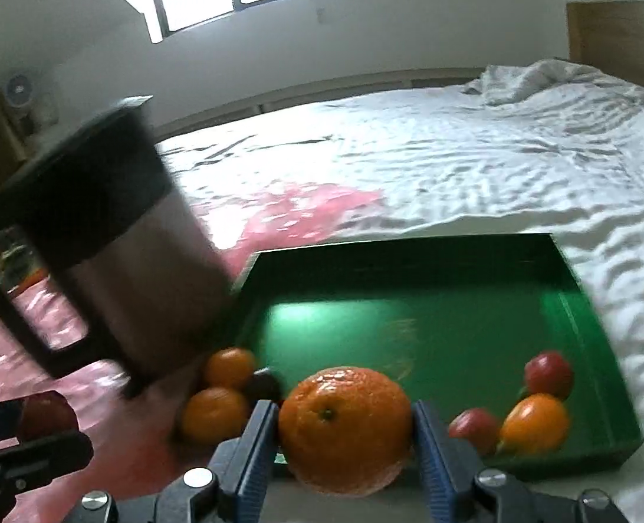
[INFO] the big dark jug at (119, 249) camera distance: 23 centimeters
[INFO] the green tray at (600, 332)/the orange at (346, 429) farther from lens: the green tray
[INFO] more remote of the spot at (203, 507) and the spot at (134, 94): the spot at (134, 94)
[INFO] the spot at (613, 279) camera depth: 26 centimeters
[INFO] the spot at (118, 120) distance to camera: 21 centimeters
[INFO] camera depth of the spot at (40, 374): 32 centimeters
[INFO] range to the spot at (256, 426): 10 centimeters
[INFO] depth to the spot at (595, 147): 54 centimeters
